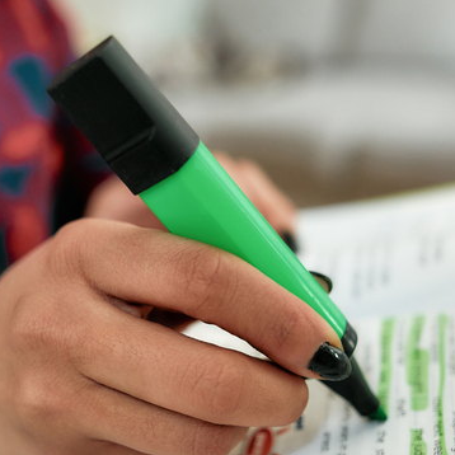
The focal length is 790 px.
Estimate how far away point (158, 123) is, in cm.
19.4
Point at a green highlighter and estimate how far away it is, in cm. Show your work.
Pixel: (190, 182)
Endpoints: (75, 64), (384, 418)
Apparent span = sqrt((384 - 75)**2 + (418 - 64)**2) = 470 px
Physical span ~ 11.8 cm
Distance from the camera = focal length * physical span / apparent span = 790 * 11.8 / 470 = 19.8 cm
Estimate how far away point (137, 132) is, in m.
0.195
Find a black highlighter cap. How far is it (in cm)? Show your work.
Pixel: (125, 116)
Endpoints: (76, 60), (174, 173)
Apparent span = sqrt((174 - 76)**2 + (173 - 60)**2) = 150 px
Physical span ~ 3.7 cm
Distance from the camera = focal length * physical span / apparent span = 790 * 3.7 / 150 = 19.5 cm
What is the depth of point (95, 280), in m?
0.219
